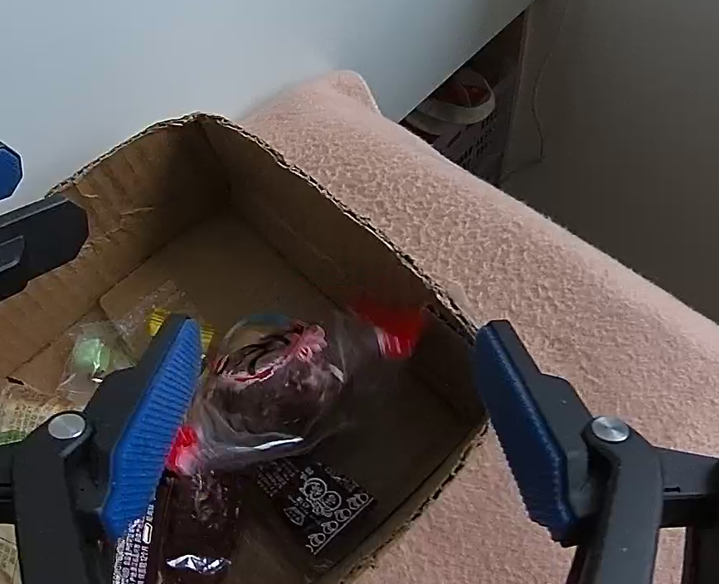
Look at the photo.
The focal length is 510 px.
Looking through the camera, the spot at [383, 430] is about eighteen centimetres away.
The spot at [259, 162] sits eighteen centimetres from the camera.
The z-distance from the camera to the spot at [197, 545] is fourteen centimetres.
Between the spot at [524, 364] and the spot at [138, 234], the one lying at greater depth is the spot at [138, 234].
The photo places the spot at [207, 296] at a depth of twenty-one centimetres.
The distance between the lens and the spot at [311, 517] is sixteen centimetres.
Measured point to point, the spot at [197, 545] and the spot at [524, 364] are eleven centimetres apart.
